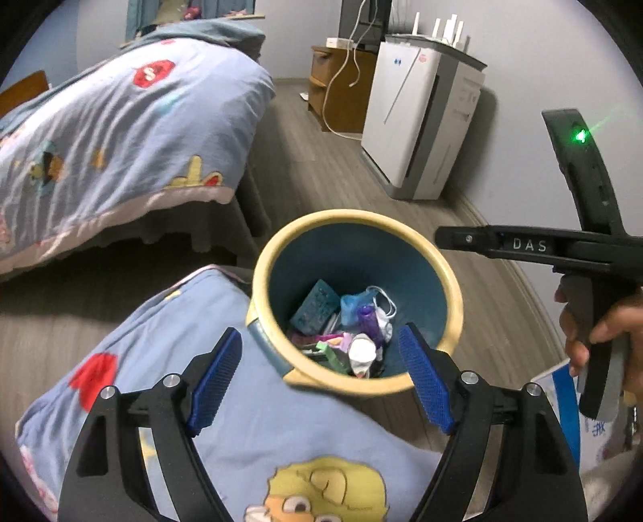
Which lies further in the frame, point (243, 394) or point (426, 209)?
point (426, 209)

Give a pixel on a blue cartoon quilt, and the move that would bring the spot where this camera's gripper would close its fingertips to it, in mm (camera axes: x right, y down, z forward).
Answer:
(240, 434), offset (-78, 129, 59)

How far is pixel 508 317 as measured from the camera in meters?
0.585

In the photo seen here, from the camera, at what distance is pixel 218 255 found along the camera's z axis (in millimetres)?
588

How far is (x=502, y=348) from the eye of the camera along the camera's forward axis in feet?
1.704

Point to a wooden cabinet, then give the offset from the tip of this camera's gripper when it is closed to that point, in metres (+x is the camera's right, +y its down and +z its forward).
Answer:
(341,88), offset (0.102, -0.932, 0.894)

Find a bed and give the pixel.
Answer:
(120, 133)

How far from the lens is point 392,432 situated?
1.292 ft

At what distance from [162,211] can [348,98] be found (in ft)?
3.653

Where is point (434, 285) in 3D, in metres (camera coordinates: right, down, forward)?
(0.159, 0.028, 0.325)

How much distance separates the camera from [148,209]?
28.1 centimetres

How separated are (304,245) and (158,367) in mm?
254

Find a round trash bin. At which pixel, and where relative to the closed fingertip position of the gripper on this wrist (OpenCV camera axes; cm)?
(446, 277), offset (16.9, -1.8, 17.5)

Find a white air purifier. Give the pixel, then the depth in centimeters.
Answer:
[422,121], 62.9 centimeters

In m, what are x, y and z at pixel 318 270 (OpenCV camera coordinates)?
(-0.005, 0.008, 0.416)

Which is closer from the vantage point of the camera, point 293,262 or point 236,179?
point 236,179

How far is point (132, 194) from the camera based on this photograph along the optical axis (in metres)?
0.266

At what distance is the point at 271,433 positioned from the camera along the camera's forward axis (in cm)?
19.5

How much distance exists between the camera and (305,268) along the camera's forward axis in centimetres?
39.2

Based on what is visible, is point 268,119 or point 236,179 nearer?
point 236,179

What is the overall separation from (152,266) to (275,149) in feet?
2.467

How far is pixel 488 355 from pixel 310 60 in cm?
296.9
